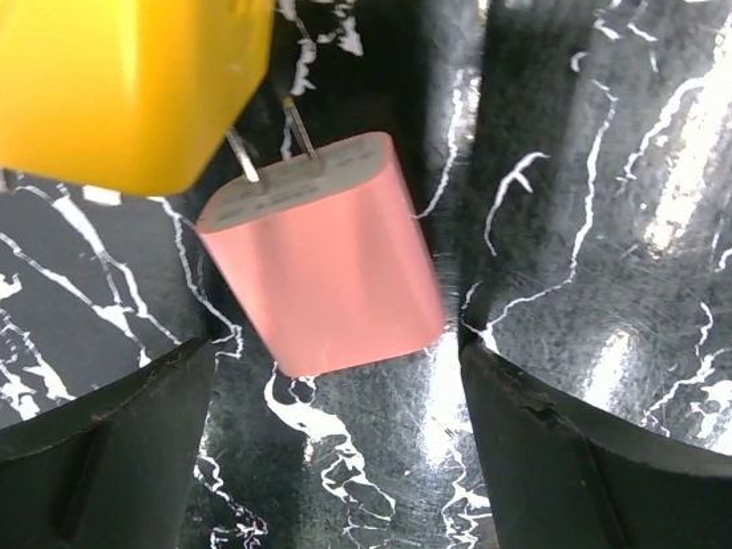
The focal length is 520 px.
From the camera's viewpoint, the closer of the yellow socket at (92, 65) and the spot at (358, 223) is the yellow socket at (92, 65).
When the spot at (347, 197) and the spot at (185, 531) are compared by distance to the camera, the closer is the spot at (347, 197).
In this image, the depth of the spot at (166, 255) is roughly 13.5 centimetres.
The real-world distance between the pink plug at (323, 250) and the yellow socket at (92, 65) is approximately 6.0 centimetres.
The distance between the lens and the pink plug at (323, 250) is 10.5 centimetres.
